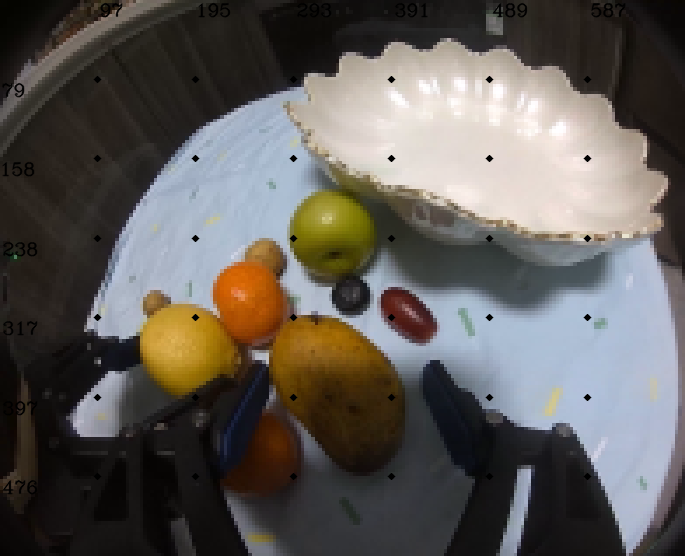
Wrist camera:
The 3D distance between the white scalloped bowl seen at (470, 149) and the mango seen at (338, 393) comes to 8 inches.
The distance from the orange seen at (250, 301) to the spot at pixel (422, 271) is 4 inches.
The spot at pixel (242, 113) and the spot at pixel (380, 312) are 15 inches apart.
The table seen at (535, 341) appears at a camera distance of 4 inches.
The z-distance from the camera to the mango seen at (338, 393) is 4 inches.
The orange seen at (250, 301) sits 5 inches from the camera.
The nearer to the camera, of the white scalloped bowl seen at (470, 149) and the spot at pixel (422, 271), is the spot at pixel (422, 271).
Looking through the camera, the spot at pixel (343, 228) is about 5 inches away.
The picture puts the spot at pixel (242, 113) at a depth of 12 inches.
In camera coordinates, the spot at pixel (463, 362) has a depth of 5 inches.
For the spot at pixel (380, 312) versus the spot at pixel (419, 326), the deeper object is the spot at pixel (380, 312).
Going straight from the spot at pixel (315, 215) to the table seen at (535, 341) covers 5 inches.
